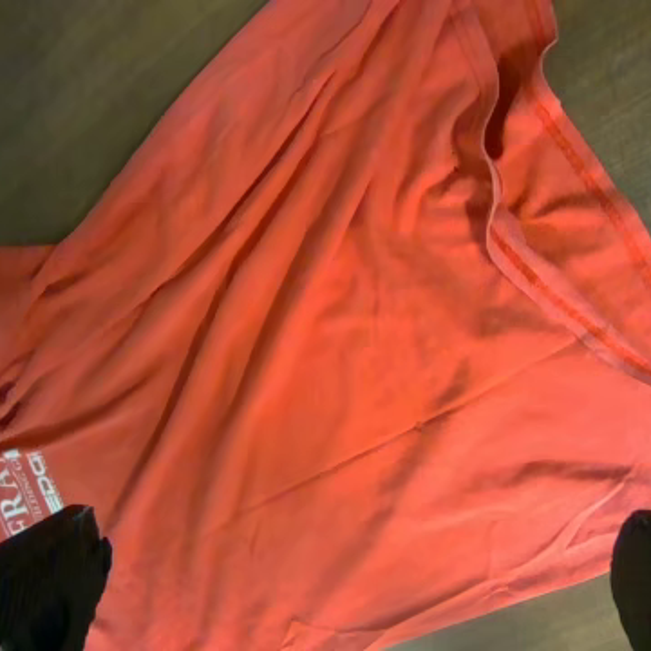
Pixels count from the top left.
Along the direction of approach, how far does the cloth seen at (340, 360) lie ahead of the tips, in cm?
Approx. 30 cm
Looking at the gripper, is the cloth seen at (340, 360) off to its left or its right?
Left
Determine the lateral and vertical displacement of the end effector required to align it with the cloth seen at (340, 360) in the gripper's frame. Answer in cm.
Left by 1 cm / down by 12 cm
